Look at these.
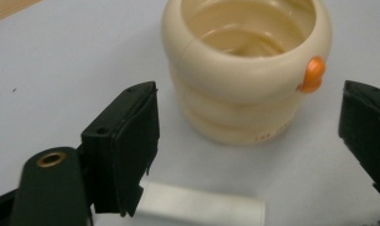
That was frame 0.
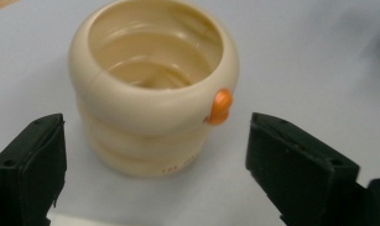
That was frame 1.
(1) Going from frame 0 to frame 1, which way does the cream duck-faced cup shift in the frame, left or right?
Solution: left
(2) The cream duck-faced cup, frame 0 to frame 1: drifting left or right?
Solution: left
